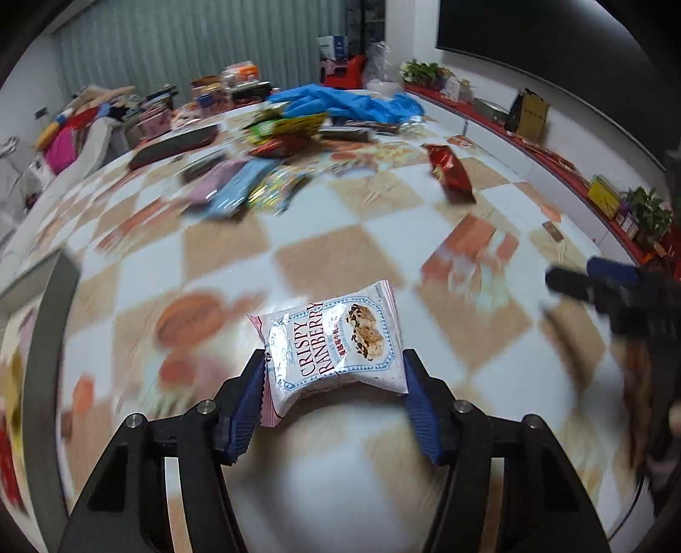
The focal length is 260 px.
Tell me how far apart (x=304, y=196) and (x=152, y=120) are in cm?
81.4

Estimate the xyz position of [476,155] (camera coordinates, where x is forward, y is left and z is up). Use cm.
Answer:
(26.1, -17.8, 16.9)

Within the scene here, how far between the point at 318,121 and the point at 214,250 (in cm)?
18.7

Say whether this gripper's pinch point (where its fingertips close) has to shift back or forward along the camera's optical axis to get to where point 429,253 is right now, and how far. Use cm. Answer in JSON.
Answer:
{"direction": "forward", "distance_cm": 3.4}

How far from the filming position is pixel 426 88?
62.36 inches

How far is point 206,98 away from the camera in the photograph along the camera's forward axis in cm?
66.8

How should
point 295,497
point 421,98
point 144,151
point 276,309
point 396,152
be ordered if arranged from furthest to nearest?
1. point 421,98
2. point 144,151
3. point 396,152
4. point 276,309
5. point 295,497

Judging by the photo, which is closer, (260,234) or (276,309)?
(276,309)

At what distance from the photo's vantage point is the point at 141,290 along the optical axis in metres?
0.152

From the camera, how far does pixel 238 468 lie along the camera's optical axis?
0.093m

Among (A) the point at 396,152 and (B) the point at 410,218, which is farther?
(A) the point at 396,152

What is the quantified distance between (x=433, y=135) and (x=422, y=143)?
41mm

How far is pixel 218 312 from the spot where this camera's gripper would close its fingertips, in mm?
71

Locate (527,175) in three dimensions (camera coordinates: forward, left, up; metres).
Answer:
(1.024, -1.042, 0.625)

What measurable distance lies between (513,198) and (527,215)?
26mm

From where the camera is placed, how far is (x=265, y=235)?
0.178m

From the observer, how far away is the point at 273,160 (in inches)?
8.99

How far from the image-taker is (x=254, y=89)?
0.729m

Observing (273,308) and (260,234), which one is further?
(260,234)

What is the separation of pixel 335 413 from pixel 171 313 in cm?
11.5

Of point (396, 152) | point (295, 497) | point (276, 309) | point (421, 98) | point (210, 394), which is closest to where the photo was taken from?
point (295, 497)

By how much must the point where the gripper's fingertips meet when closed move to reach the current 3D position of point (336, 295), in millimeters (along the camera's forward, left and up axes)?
(16, -2, 32)

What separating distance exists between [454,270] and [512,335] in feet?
0.185

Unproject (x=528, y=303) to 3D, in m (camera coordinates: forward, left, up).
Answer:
(0.140, -0.130, -0.009)

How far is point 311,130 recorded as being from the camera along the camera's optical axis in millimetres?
259

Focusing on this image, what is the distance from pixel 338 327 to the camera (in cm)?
11.0

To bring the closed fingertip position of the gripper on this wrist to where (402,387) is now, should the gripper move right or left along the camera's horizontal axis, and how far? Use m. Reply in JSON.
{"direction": "right", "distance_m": 0.028}
